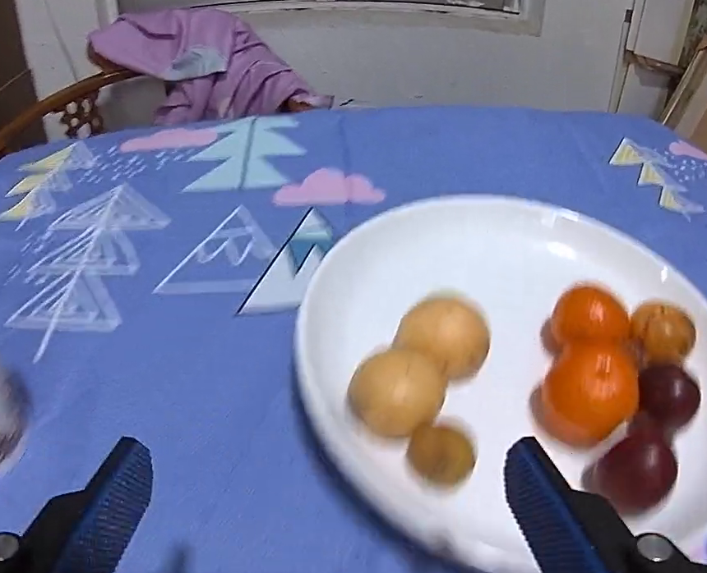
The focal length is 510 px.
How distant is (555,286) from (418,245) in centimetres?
9.4

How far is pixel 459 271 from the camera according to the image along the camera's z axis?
0.315m

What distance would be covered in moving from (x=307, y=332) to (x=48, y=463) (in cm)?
14.9

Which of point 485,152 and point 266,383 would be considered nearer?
point 266,383

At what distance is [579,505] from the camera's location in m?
0.081

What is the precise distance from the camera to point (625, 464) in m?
0.180

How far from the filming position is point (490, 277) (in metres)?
0.315

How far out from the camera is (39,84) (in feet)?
3.613

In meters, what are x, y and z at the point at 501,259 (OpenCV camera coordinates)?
(0.097, -0.018, 0.324)

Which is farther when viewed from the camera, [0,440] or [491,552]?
[0,440]

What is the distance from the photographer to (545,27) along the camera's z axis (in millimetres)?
1210

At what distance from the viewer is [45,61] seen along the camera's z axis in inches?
42.03

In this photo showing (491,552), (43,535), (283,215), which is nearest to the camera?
(43,535)

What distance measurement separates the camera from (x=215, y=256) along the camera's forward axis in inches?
13.16

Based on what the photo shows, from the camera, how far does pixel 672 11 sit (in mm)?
1128

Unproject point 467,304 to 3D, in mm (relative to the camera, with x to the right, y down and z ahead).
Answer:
(57, 9, 250)

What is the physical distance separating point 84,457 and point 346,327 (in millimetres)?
151

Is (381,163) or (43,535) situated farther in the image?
(381,163)

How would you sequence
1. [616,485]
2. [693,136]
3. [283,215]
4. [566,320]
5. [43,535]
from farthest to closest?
[693,136], [283,215], [566,320], [616,485], [43,535]

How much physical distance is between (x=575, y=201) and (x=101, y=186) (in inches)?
16.45

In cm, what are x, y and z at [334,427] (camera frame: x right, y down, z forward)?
(-0.7, 5.6, 19.5)

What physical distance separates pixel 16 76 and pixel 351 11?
2.849 ft

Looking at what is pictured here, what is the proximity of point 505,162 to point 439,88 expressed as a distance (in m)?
0.962
